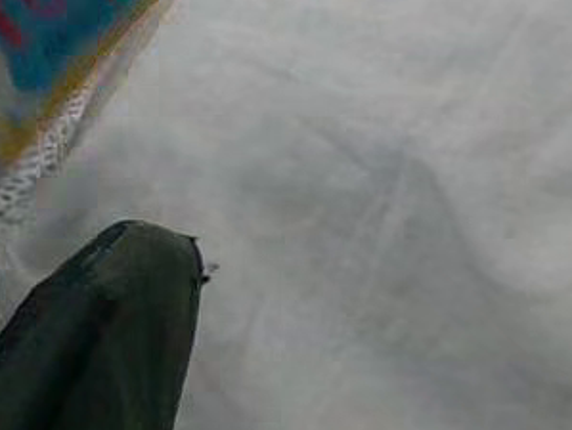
Depth to pixel (213, 220), please. (in cm) A rough figure will do. -> It's about 24 cm away.
Measure how far pixel (81, 375) and pixel (111, 115) are from each other. (in cm) A rough figure will do. -> Straight line: 20 cm.
Out of pixel (111, 115) and pixel (81, 375), which is closer in? -> Pixel (81, 375), it seems.
Is the camera closer to pixel (178, 100) than to pixel (496, 106)? -> No.
So how far is pixel (308, 329) from pixel (496, 106) in cm? A rough figure will do. -> About 8 cm, straight-line.
In this picture, how far from the camera is pixel (308, 329) in cm? A rough figure will do. -> It's about 23 cm away.
depth of pixel (307, 302)
(in cm) A rough figure will do. -> I'd estimate 23 cm.
